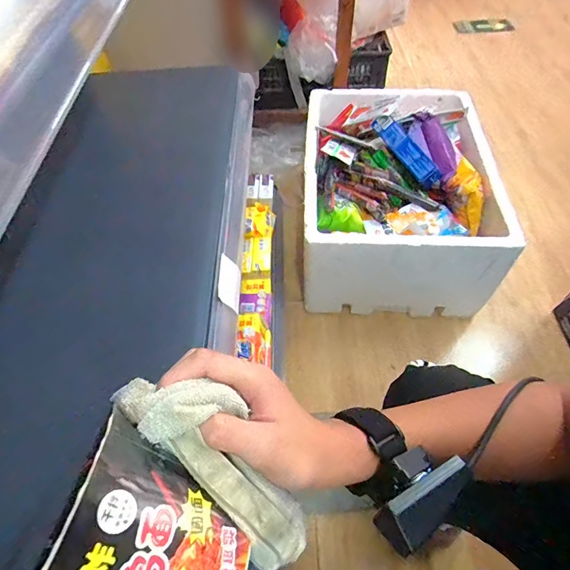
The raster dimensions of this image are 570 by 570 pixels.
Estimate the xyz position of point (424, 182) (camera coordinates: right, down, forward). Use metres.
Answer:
(0.331, -0.244, 0.920)

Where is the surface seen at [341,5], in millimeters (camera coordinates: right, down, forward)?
(156, -768, 1068)

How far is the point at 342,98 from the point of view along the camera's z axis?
109.0cm

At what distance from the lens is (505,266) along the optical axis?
0.804 m

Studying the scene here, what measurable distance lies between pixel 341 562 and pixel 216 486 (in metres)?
0.655

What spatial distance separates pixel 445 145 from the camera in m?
0.927

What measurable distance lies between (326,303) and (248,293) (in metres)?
0.252

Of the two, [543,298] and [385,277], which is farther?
[543,298]

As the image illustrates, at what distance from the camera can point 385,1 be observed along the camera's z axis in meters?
1.285

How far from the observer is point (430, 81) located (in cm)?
184.4

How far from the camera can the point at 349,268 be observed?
879 millimetres

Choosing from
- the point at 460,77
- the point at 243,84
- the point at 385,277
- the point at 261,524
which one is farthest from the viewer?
the point at 460,77

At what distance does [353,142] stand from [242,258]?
1.422ft

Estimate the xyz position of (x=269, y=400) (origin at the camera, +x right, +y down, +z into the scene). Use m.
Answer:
(-0.010, 0.075, 0.254)

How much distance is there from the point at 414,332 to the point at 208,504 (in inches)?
33.38

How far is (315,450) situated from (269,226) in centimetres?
74.6

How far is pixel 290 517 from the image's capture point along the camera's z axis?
9.80 inches

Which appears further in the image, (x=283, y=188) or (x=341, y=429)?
(x=283, y=188)

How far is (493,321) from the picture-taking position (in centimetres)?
100.3

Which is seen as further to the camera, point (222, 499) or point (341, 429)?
point (341, 429)

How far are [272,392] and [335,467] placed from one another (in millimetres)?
66

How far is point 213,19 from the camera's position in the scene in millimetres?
1312

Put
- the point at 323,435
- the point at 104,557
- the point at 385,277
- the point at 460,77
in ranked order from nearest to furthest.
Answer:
the point at 104,557 → the point at 323,435 → the point at 385,277 → the point at 460,77
